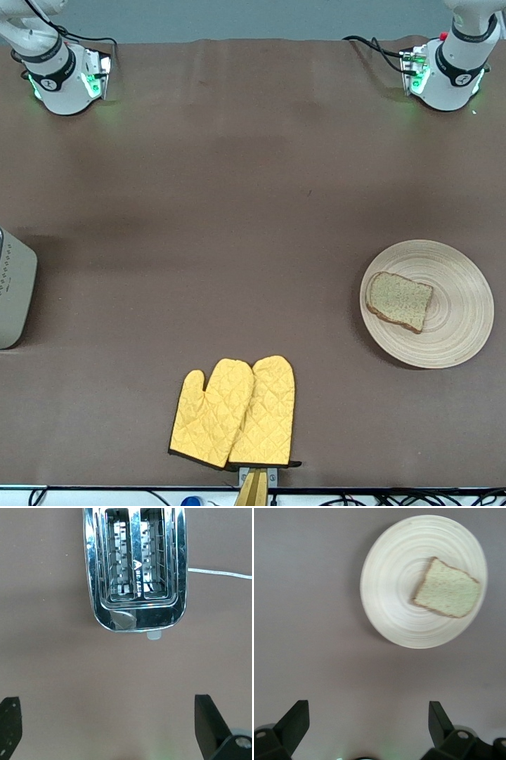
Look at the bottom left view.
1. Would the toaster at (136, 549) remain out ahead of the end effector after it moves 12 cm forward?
yes
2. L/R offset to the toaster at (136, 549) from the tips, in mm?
right: 26 mm
